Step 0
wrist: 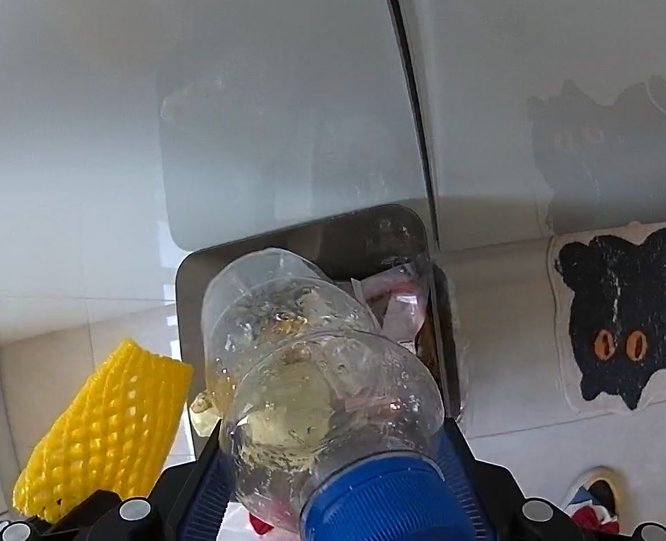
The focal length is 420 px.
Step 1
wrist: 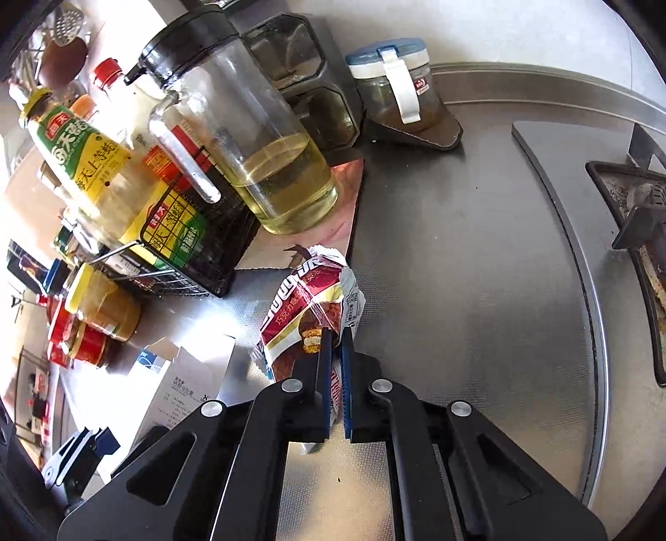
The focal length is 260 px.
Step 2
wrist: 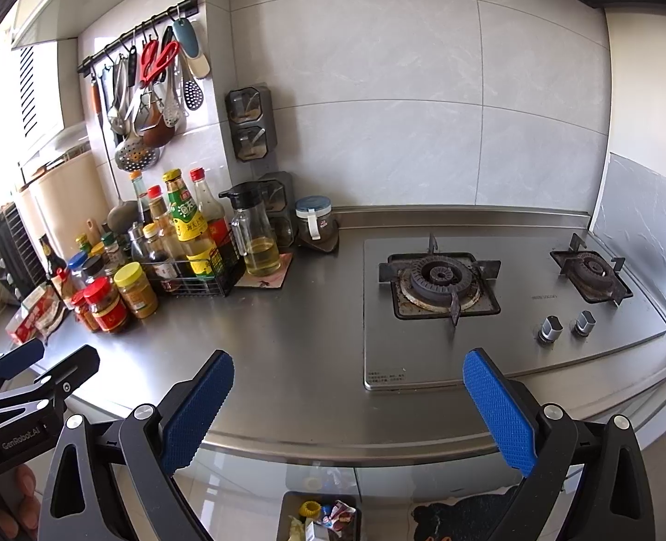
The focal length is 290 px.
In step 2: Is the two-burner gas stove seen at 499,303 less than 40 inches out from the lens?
yes
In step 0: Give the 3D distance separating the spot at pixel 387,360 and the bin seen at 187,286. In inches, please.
10.0 inches
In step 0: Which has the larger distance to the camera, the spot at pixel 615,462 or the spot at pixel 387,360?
the spot at pixel 615,462
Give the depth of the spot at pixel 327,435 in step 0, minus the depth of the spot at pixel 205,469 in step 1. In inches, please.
1.5 inches
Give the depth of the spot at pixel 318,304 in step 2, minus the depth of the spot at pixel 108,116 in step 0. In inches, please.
15.9 inches
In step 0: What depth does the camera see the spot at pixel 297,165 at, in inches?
7.7 inches
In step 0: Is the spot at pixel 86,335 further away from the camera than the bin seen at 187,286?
yes
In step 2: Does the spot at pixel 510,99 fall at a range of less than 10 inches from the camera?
no
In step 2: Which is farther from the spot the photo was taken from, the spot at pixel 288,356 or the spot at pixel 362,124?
the spot at pixel 362,124
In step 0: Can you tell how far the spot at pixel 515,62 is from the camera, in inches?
4.7 inches
